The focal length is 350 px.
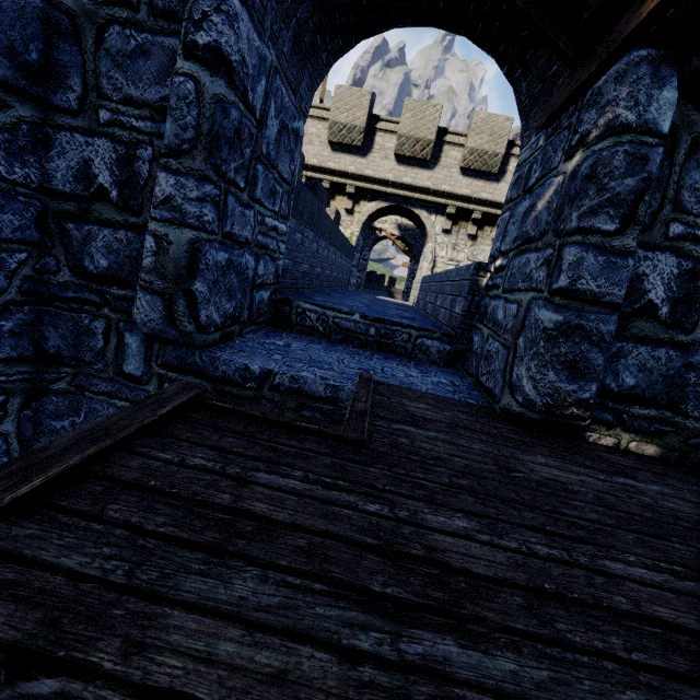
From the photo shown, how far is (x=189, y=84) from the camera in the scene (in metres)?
2.57

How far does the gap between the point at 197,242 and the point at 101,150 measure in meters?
1.22

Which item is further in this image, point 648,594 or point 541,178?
point 541,178

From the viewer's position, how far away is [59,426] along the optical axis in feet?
11.4

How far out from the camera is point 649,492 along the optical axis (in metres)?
2.23

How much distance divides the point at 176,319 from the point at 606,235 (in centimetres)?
335

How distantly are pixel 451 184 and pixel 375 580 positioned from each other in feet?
47.5

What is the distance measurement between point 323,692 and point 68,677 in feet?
1.75

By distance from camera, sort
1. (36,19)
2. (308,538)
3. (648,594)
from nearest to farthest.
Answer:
1. (308,538)
2. (648,594)
3. (36,19)

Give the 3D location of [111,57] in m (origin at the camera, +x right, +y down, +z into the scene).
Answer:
(-1.94, -2.38, 2.84)

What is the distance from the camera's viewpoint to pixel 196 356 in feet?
10.6

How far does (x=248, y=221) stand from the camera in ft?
11.8

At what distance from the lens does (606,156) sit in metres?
2.46

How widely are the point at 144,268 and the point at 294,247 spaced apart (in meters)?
3.00

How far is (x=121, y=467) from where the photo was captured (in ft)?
4.56

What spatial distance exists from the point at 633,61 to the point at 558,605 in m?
3.32

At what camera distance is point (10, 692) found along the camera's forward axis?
0.68 m

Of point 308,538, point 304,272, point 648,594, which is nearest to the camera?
point 308,538

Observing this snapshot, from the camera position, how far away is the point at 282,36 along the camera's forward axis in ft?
11.0

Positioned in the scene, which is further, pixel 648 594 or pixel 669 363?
pixel 669 363

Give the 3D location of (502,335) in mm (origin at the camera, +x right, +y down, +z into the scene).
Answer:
(1551, -150, 3559)

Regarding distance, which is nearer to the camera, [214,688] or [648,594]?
[214,688]

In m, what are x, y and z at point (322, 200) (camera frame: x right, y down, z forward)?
(-0.75, -4.02, 9.42)
